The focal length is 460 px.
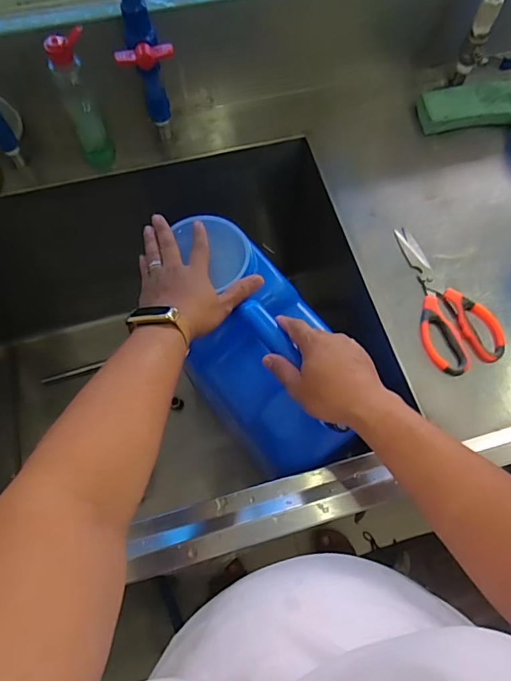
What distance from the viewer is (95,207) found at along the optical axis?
2.846ft

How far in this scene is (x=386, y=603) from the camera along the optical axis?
1.130 ft

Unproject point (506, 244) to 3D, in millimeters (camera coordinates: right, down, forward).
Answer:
(335, -128, 604)

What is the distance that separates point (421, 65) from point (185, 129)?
40.3cm

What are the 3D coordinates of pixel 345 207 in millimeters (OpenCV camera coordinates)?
(123, -181, 628)

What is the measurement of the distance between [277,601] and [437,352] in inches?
13.32

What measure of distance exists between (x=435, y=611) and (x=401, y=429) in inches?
5.51

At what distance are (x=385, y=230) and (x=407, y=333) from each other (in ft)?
0.491

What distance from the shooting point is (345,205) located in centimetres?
62.8

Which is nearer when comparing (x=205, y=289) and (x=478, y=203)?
(x=205, y=289)

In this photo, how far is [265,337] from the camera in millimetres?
504

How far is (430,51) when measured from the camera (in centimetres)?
74.1

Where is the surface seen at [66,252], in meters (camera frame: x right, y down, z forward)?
(-0.348, -0.162, 0.874)

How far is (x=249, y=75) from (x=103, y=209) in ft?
1.158

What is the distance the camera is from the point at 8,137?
624 mm

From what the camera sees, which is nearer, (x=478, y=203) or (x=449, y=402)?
(x=449, y=402)

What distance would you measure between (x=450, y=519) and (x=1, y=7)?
30.54 inches

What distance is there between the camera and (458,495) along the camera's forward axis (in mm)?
345

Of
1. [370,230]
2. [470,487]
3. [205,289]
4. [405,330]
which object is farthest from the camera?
[370,230]

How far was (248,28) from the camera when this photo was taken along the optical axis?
0.708 meters

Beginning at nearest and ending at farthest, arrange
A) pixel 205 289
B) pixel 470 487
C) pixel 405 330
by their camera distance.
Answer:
pixel 470 487
pixel 205 289
pixel 405 330

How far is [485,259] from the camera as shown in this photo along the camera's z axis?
23.45 inches

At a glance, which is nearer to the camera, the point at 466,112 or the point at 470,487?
the point at 470,487
